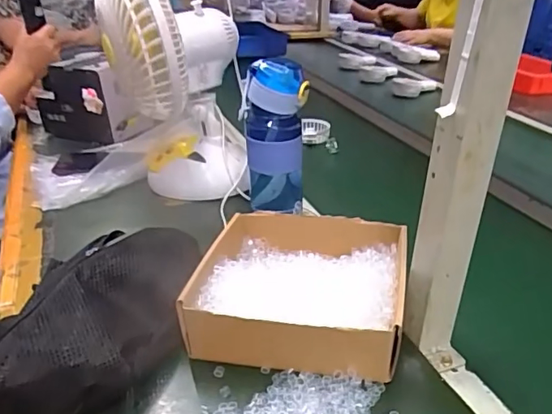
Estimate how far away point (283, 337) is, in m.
0.536
